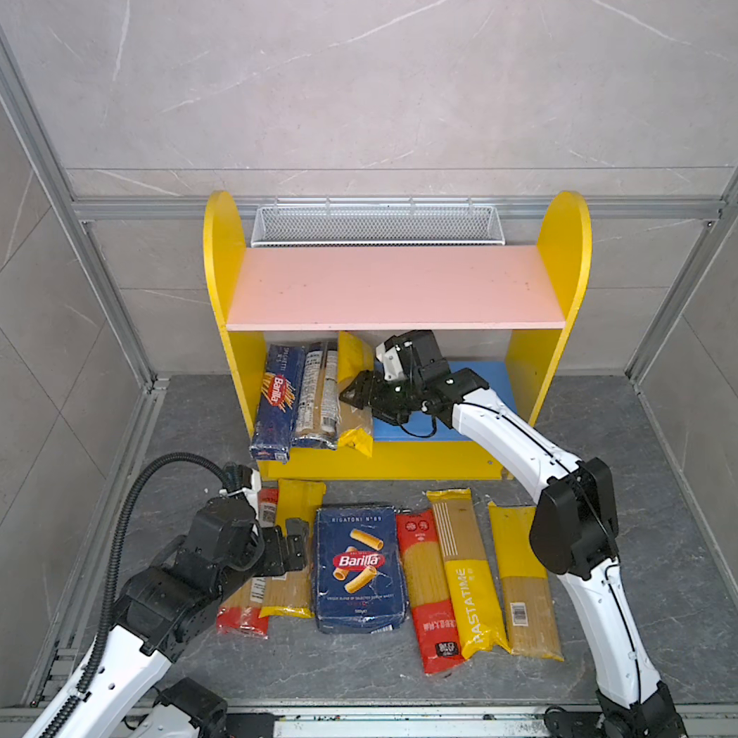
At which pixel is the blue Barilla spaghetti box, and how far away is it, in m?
(275, 418), 0.914 m
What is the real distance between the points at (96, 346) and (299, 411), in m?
0.463
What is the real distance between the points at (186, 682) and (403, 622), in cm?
34.6
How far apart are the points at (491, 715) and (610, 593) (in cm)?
30.4
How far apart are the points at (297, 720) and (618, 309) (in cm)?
101.8
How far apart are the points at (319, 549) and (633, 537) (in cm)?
59.2
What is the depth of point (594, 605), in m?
0.627
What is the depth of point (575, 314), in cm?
72.1
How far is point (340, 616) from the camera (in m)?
0.804
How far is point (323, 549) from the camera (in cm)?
88.4
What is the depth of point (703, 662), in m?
0.827
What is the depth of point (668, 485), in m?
1.044
